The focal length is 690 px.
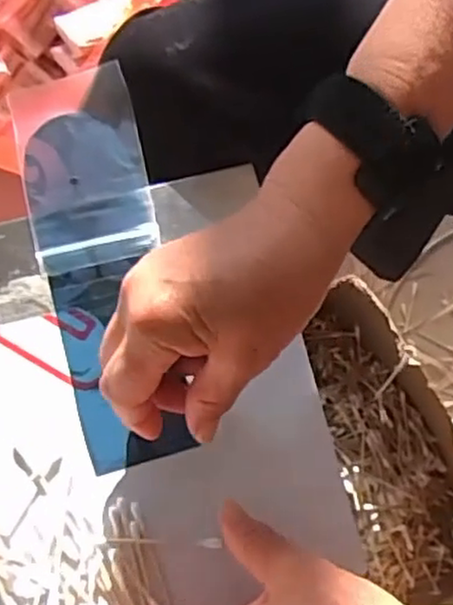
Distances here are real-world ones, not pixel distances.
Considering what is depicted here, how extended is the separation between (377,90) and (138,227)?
157 mm

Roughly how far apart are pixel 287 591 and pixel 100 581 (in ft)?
0.341

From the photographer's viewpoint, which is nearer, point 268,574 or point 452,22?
point 452,22

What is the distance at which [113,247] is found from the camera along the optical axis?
1.250 feet

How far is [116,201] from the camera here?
386 mm

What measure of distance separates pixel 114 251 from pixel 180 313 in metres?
0.117

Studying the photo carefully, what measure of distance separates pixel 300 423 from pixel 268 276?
0.391 ft

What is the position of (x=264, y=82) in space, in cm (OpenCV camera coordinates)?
(2.0, -11.3, 37.1)

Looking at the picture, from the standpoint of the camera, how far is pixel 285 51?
1.226 ft

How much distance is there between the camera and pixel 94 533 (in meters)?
0.342

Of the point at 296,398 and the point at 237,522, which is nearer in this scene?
the point at 237,522

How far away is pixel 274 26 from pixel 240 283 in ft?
0.555

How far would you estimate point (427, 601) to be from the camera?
0.734 meters

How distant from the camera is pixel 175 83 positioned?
383 mm

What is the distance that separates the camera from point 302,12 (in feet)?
1.250

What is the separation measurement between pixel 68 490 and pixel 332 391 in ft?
1.432

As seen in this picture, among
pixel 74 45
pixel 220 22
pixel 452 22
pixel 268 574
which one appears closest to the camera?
pixel 452 22

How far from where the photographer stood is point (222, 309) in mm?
281

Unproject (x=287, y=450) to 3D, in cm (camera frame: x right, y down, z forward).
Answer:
(3.2, 7.9, 36.8)

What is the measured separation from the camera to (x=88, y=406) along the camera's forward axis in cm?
36.3

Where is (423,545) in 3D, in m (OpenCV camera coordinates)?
(0.217, 0.267, 0.749)

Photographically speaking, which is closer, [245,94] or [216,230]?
[216,230]

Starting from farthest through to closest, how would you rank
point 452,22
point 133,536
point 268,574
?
point 133,536, point 268,574, point 452,22
